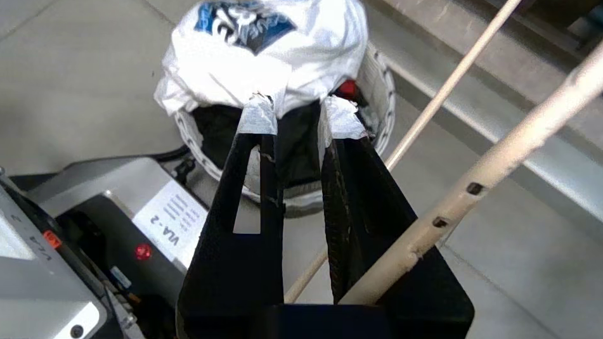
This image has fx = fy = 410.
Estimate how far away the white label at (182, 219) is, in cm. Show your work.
Actual span ≈ 9.6 cm
Endpoints: (156, 246), (198, 203)
Span in pixels = √((198 - 156)² + (246 - 203)²) = 60 px
Depth = focal length · actual span / span in pixels = 410 · 9.6 / 60 = 65.6 cm
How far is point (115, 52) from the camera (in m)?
1.11
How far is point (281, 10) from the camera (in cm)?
65.7
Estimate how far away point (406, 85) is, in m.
1.01
